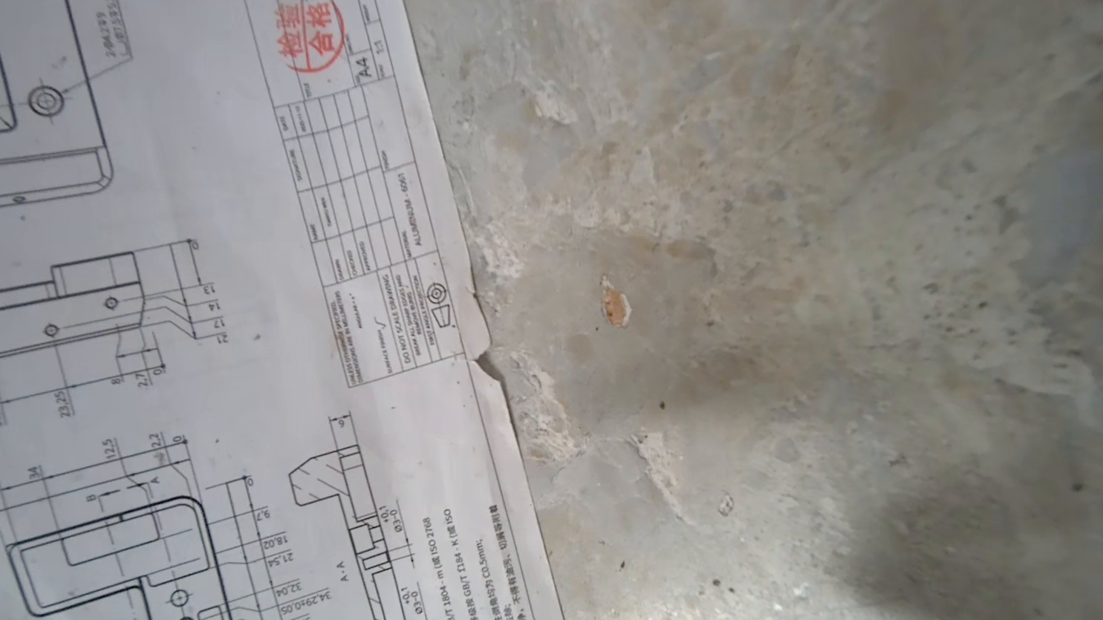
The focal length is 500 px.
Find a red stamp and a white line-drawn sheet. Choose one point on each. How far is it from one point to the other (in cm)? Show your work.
Red stamp: at (311, 23), depth ≈ 15.5 cm
White line-drawn sheet: at (227, 499), depth ≈ 15.7 cm
Offset across the image ≈ 14.1 cm
Depth offset = 15.7 - 15.5 = 0.2 cm
Distance = sqrt(offset across the image^2 + depth offset^2) = sqrt(14.1^2 + 0.2^2) = 14.1 cm
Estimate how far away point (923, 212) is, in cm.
9.4
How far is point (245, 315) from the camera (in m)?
0.156
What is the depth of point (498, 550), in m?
0.160
